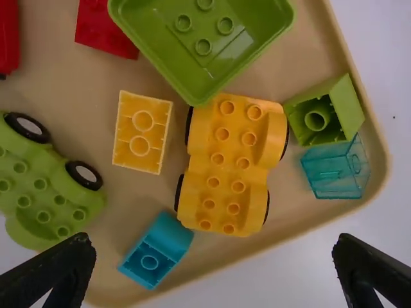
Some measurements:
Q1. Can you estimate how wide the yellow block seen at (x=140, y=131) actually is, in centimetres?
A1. ~3.2 centimetres

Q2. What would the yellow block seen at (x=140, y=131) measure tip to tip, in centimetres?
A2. ~4.7 centimetres

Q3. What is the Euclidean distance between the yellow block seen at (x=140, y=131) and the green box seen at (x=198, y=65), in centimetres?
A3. ~5.5 centimetres

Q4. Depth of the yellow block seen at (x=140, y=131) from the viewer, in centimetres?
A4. ~15.9 centimetres

